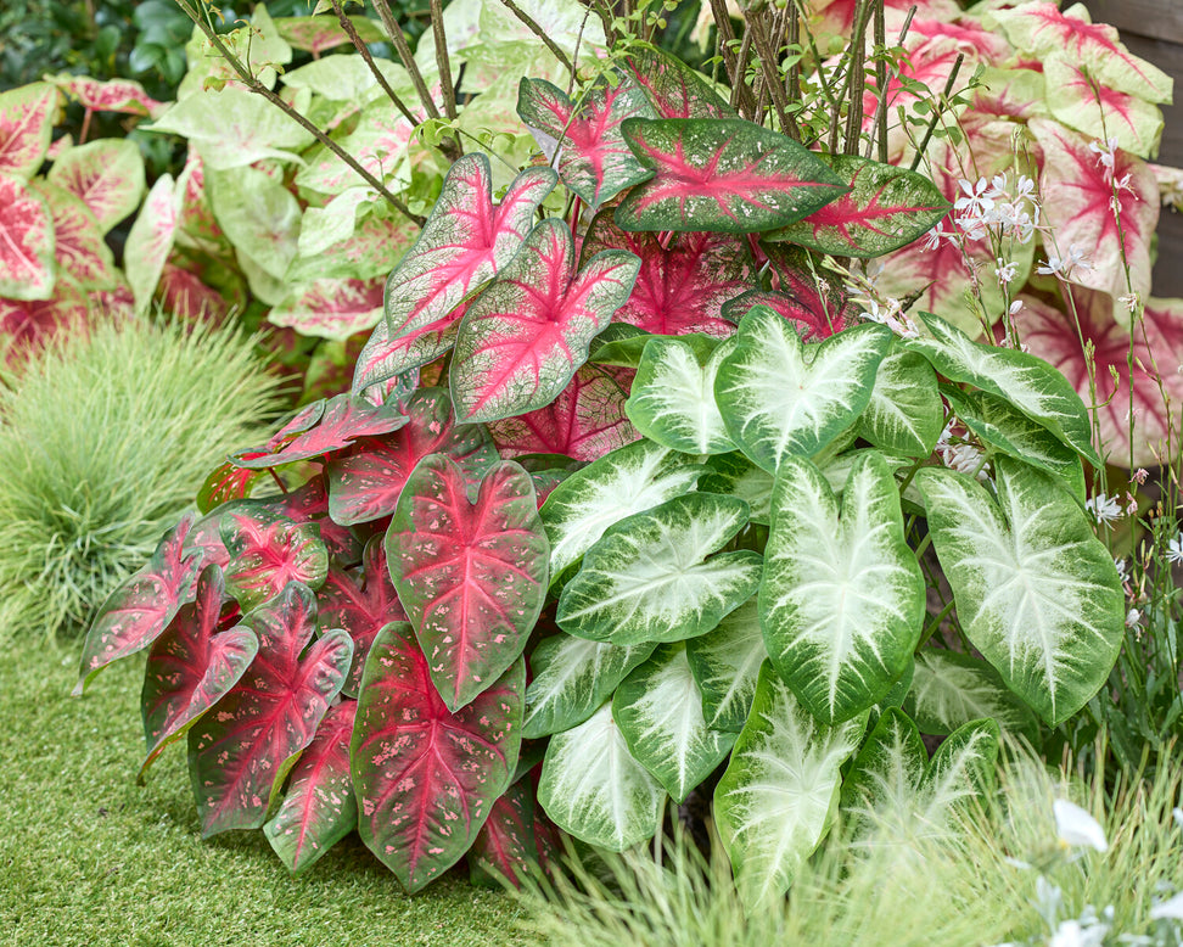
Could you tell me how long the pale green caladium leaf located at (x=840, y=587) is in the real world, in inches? about 7.2 in
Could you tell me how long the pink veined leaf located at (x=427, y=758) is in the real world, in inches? about 8.3 in
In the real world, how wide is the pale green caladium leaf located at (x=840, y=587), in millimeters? about 117 mm
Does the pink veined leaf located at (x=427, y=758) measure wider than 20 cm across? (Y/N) N
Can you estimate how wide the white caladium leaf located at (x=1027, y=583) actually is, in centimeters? about 12.2 cm
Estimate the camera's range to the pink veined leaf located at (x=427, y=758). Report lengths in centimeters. about 123.8 cm
